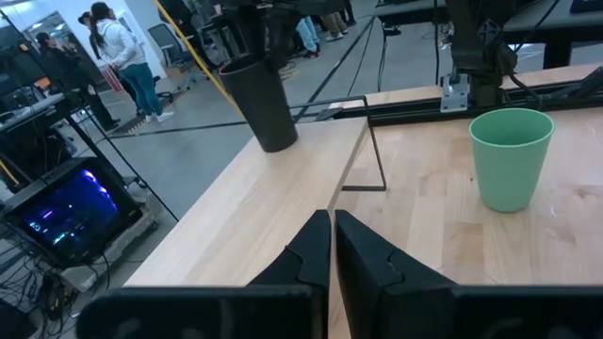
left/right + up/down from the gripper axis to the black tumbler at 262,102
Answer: 67 mm to the left, 5 mm up.
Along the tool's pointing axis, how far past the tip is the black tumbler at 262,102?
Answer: 317 mm.
